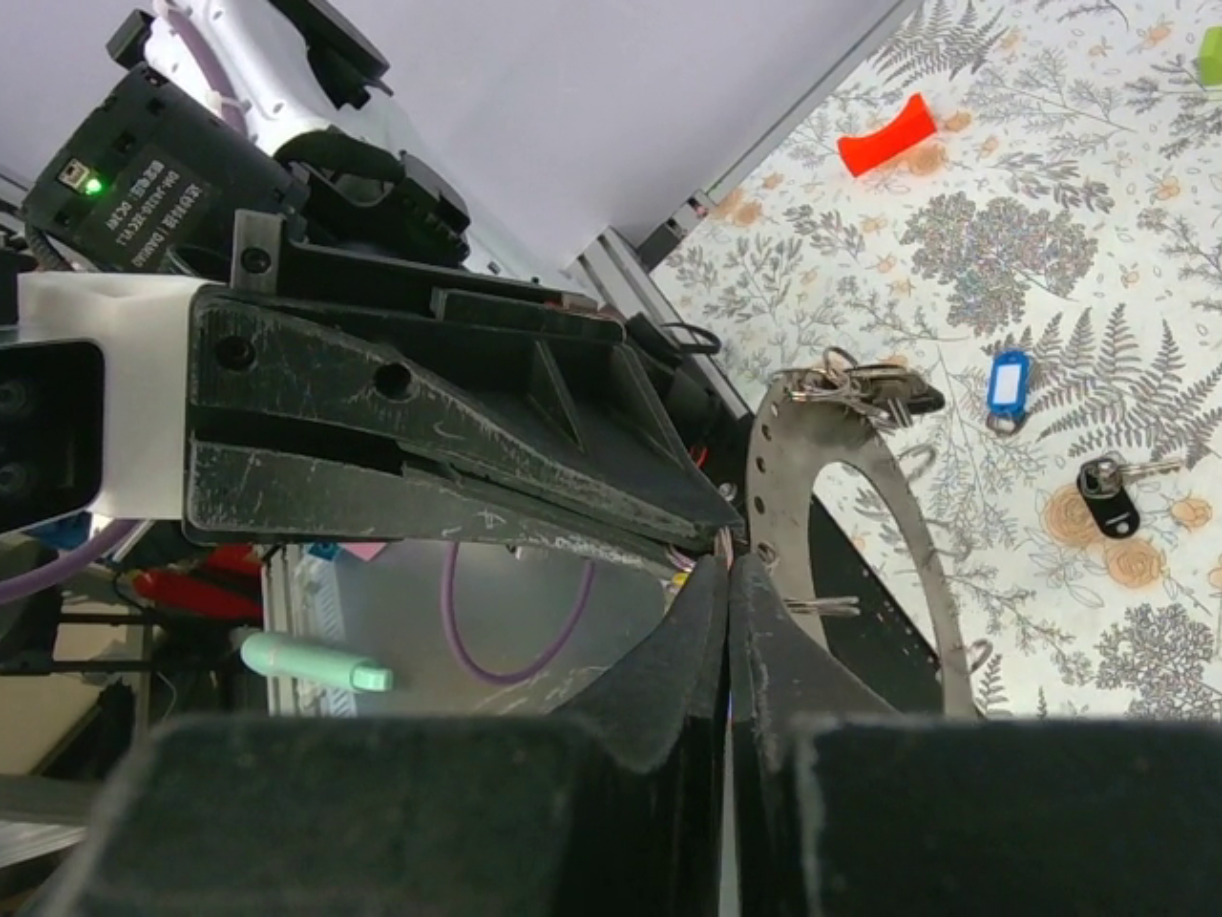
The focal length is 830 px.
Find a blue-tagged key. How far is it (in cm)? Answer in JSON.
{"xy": [1011, 363], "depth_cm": 52.8}
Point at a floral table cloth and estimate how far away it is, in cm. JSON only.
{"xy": [1117, 230], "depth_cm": 53.0}
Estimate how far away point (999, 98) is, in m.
0.635
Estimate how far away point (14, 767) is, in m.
2.119
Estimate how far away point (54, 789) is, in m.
1.936
